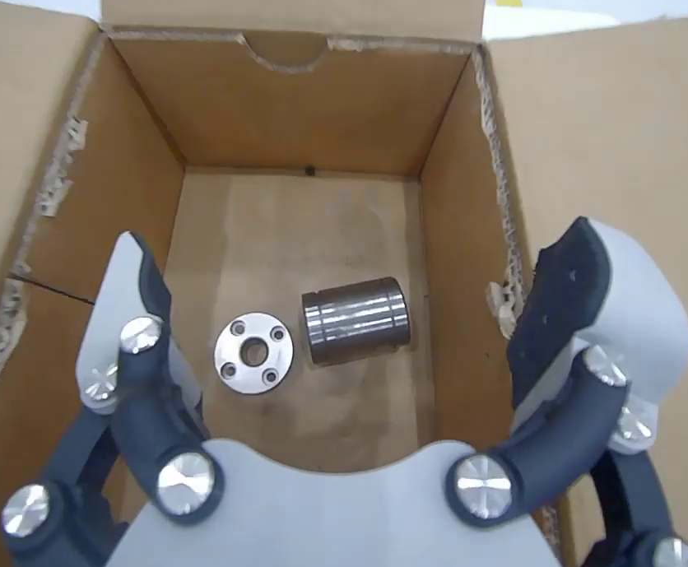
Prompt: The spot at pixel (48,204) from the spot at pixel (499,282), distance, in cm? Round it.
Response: distance from the spot at pixel (48,204) to the spot at pixel (499,282) is roughly 22 centimeters

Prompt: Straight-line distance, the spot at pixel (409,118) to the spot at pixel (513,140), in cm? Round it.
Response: Measured in 3D, the distance from the spot at pixel (409,118) to the spot at pixel (513,140) is 11 centimeters.

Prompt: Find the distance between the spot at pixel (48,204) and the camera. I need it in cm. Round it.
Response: The spot at pixel (48,204) sits 18 centimeters from the camera.

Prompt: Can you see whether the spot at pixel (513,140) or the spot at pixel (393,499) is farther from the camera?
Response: Comparing the spot at pixel (513,140) with the spot at pixel (393,499), the object at greater depth is the spot at pixel (513,140).

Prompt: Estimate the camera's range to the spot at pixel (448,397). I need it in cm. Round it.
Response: From the lens, the spot at pixel (448,397) is about 28 centimeters away.

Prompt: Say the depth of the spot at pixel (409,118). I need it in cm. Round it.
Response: From where the picture was taken, the spot at pixel (409,118) is about 27 centimeters away.

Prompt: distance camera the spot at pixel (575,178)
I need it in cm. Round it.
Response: The photo places the spot at pixel (575,178) at a depth of 18 centimeters.

